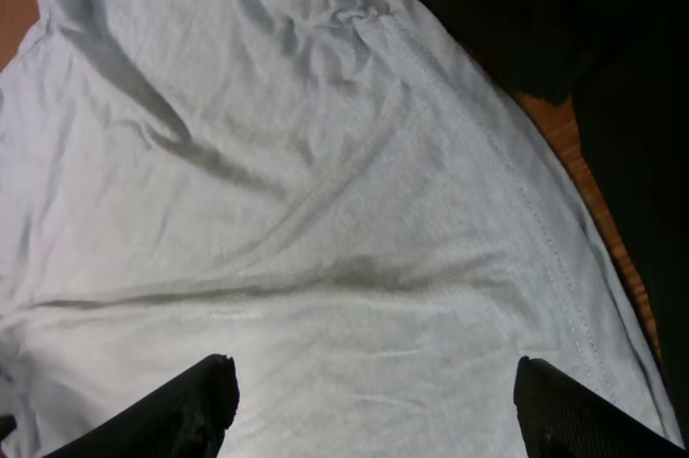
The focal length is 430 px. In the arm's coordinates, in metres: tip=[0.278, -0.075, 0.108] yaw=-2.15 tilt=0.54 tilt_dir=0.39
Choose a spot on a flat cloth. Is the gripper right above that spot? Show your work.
Flat cloth: at (288, 183)
Spot straight below the gripper: (488, 265)
Error right in the picture ≈ -0.116 m
Error up in the picture ≈ 0.035 m
Picture right, in the arm's axes = (cos(yaw), sin(yaw)) = (cos(-2.15), sin(-2.15)) = (-0.547, -0.837)
Picture up, in the arm's axes = (-sin(yaw), cos(yaw)) = (0.837, -0.547)
Move = error right × picture right + error up × picture up = -0.116 × (-0.547, -0.837) + 0.035 × (0.837, -0.547) = (0.093, 0.078) m
Goal = tip + move = (0.278, -0.075) + (0.093, 0.078) = (0.371, 0.003) m
Distance to move = √(0.093² + 0.078²) = 0.121 m
Lined up (within 0.02 m)? 0.121 ≥ 0.02, so no
